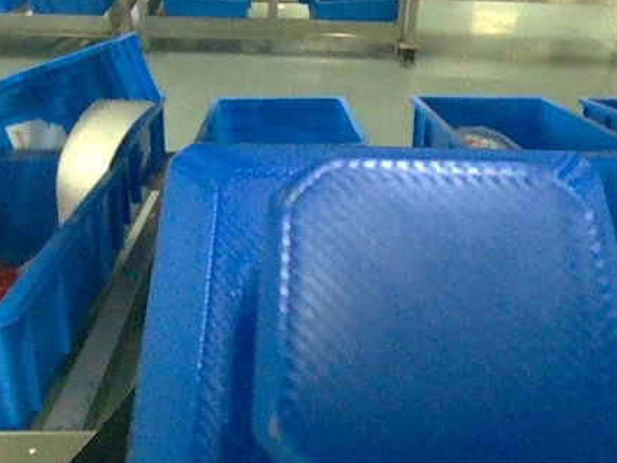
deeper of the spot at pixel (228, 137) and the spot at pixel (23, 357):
spot at pixel (228, 137)
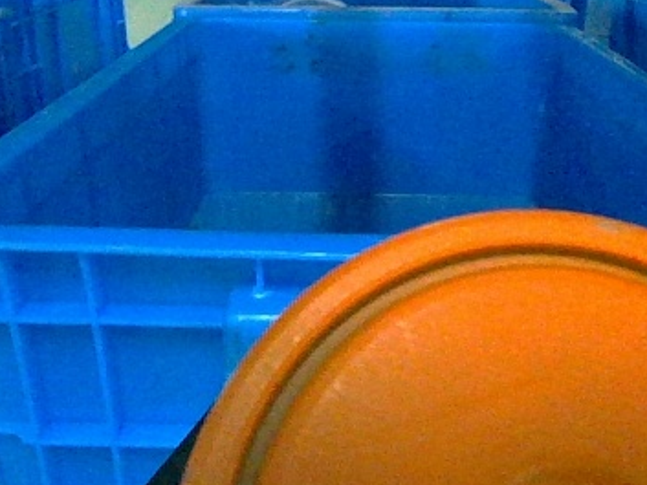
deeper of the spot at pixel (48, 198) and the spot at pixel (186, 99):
spot at pixel (186, 99)
